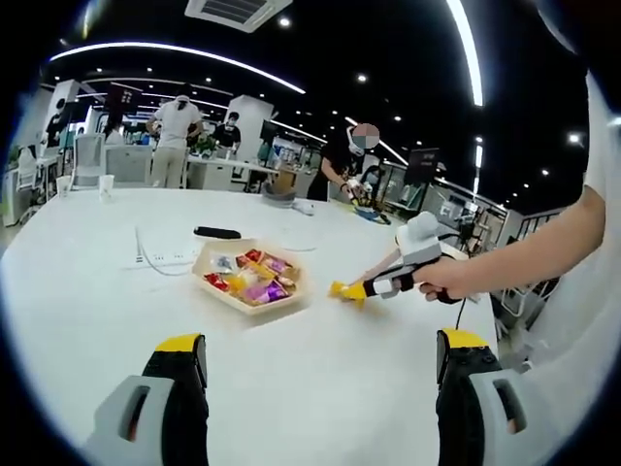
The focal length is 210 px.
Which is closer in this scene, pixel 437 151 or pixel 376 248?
pixel 376 248

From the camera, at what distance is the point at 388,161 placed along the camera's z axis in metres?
5.159

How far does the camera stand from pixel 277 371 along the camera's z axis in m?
0.196

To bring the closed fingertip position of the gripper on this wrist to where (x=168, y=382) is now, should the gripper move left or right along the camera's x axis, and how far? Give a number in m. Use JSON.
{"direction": "left", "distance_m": 0.057}

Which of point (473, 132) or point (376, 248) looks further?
point (473, 132)

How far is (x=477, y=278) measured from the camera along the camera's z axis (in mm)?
228

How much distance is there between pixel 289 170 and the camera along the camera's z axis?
4565mm

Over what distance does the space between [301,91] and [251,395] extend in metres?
4.753

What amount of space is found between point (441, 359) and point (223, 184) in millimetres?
2901

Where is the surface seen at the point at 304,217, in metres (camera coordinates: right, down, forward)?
(-0.056, -0.090, 0.862)

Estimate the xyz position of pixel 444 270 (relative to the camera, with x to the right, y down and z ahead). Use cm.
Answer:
(19.5, 4.7, 26.8)

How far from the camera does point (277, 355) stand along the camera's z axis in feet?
0.717

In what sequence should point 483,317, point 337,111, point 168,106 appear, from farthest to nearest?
point 337,111, point 168,106, point 483,317

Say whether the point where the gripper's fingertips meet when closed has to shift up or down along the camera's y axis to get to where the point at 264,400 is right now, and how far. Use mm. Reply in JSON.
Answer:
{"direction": "down", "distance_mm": 112}

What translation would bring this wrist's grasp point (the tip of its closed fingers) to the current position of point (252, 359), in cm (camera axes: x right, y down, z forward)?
(-7.3, 9.0, 7.7)

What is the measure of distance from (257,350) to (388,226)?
1.252 m

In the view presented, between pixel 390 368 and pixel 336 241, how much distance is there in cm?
49.2

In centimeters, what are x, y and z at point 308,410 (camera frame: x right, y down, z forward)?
(-1.0, 17.6, 15.7)

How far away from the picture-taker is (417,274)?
0.294 m

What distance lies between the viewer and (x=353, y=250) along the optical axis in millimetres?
655

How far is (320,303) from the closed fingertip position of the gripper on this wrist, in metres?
0.234

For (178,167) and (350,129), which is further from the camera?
(178,167)

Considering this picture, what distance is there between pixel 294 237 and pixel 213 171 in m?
2.320

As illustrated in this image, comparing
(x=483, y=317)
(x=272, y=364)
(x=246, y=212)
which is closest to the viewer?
(x=272, y=364)

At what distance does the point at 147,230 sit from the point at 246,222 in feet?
1.009

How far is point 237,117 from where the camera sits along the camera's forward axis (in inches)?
128.39

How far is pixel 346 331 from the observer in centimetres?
29.6
